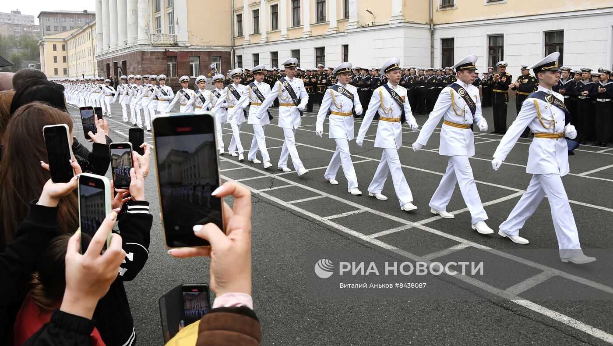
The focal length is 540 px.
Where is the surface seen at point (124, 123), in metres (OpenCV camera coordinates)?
(-8.42, -2.28, 25.00)

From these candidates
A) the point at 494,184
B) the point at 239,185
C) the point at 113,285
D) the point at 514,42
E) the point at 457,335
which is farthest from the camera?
the point at 514,42

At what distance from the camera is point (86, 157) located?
4.32m

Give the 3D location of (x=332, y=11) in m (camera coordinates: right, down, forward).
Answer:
(1.70, -10.70, 35.88)

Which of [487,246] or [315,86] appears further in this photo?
[315,86]

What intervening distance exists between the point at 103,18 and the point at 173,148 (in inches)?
2755

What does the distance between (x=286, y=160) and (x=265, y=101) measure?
1.43 meters

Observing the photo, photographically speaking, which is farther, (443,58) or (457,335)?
(443,58)

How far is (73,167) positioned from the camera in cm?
258

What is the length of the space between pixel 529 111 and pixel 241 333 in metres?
5.77

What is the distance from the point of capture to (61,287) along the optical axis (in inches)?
75.1

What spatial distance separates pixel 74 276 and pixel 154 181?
362 inches

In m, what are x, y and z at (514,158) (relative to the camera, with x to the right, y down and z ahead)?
(4.84, -0.33, 12.58)

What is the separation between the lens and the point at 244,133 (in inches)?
760

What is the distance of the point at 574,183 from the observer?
386 inches

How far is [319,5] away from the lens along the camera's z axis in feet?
124

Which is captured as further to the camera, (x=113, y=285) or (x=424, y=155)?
(x=424, y=155)

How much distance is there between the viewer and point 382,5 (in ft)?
98.7

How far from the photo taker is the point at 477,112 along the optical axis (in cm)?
751

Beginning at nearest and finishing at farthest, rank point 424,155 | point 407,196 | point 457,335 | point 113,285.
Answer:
point 113,285
point 457,335
point 407,196
point 424,155

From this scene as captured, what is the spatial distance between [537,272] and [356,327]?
2.25 metres

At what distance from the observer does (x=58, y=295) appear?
193 centimetres

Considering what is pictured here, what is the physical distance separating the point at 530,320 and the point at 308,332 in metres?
1.75
